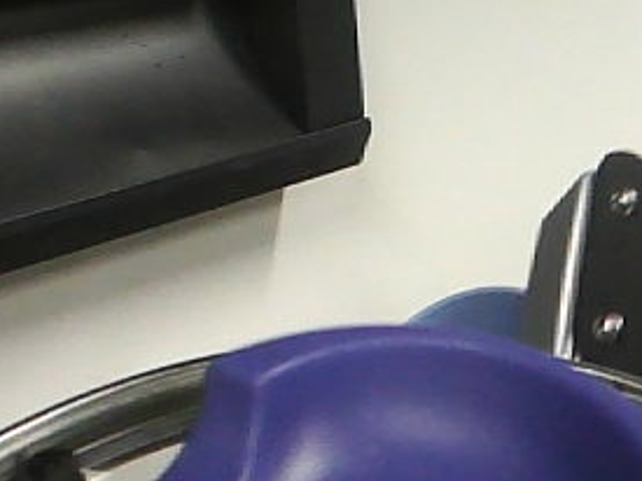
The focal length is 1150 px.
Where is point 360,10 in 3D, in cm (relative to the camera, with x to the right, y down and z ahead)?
(2.2, -12.5, 62.0)

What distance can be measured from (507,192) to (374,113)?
11.9 cm

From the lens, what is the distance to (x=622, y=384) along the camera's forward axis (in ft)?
0.613

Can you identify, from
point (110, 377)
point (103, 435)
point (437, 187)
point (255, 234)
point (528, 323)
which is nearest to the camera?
point (103, 435)

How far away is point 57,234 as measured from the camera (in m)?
0.472

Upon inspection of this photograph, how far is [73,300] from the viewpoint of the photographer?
55.7cm

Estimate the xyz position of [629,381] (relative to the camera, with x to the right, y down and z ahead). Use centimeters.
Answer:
(5.0, 2.3, 18.7)

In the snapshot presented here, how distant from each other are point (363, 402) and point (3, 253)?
0.379m

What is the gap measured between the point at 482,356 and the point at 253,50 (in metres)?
0.451

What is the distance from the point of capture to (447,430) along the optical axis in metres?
0.104

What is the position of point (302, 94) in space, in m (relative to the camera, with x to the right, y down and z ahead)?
(-0.009, -0.068, 0.532)

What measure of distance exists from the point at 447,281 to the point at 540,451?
598 mm

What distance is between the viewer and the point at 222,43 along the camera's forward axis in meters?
0.544

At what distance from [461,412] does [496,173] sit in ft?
1.993

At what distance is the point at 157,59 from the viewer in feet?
1.731

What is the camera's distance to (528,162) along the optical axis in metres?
0.717

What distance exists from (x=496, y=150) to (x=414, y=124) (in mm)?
68

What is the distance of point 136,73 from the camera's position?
1.707 ft

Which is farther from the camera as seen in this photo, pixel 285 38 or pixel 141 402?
pixel 285 38

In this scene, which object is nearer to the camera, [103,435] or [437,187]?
[103,435]

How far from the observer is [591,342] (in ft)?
0.701

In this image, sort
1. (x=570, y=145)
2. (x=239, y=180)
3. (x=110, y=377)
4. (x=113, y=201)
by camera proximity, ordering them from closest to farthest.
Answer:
(x=113, y=201)
(x=239, y=180)
(x=110, y=377)
(x=570, y=145)

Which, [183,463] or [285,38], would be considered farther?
[285,38]
